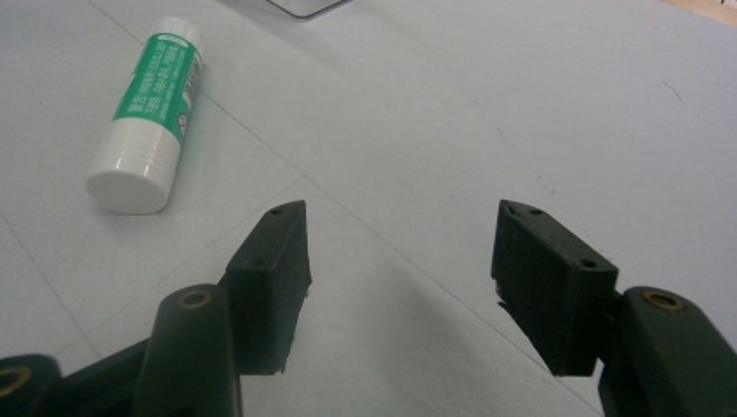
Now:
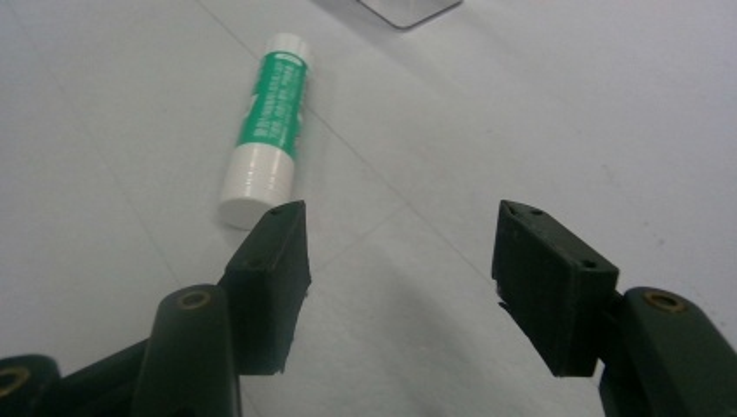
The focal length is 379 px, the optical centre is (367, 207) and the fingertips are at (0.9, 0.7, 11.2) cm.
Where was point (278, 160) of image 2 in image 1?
[159, 136]
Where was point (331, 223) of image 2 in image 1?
[222, 199]
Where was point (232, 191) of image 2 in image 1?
[101, 166]
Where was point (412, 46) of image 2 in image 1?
[313, 33]
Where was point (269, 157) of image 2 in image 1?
[147, 132]
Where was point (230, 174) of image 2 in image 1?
[100, 149]
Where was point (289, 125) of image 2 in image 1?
[171, 102]
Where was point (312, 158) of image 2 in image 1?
[204, 140]
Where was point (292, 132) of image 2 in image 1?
[175, 110]
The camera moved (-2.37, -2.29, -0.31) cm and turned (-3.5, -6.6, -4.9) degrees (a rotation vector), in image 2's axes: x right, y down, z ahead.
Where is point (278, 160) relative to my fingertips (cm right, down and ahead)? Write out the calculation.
In image 1: (159, 136)
Lens distortion: small
Corrected for the turn = (159, 136) rotated by (3.5, 6.6, 4.9) degrees = (217, 101)
Parallax in x = 217 − 278 = -61 px
Pixels from centre = 217 − 367 = -150 px
Depth = (focal length × move right − pixels from centre × move ahead) / parallax = (379 × (-2.37) − (-150) × (-0.31)) / (-61) = (-898.23 − 46.5) / (-61) = -944.73 / (-61) = 15.5 cm
Right of the camera = (x − centre x) × depth / focal length = (278 − 367) × 15.5 / 379 = -3.6 cm
Down from the camera = (y − centre y) × depth / focal length = (160 − 207) × 15.5 / 379 = -1.9 cm
Offset = (right, down, depth) − fingertips = (-3.6, -1.9, 15.5) − (0.9, 0.7, 11.2) = (-4.5, -2.6, 4.3) cm
Would closing now pinch that exact spot? no
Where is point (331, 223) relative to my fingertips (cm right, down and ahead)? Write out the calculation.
In image 1: (222, 199)
Lens distortion: small
Corrected for the turn = (222, 199) rotated by (3.5, 6.6, 4.9) degrees = (272, 166)
Parallax in x = 272 − 331 = -59 px
Pixels from centre = 272 − 367 = -95 px
Depth = (focal length × move right − pixels from centre × move ahead) / parallax = (379 × (-2.37) − (-95) × (-0.31)) / (-59) = (-898.23 − 29.45) / (-59) = -927.68 / (-59) = 15.7 cm
Right of the camera = (x − centre x) × depth / focal length = (331 − 367) × 15.7 / 379 = -1.5 cm
Down from the camera = (y − centre y) × depth / focal length = (223 − 207) × 15.7 / 379 = 0.7 cm
Offset = (right, down, depth) − fingertips = (-1.5, 0.7, 15.7) − (0.9, 0.7, 11.2) = (-2.4, 0.0, 4.5) cm
Would closing now pinch that exact spot? no
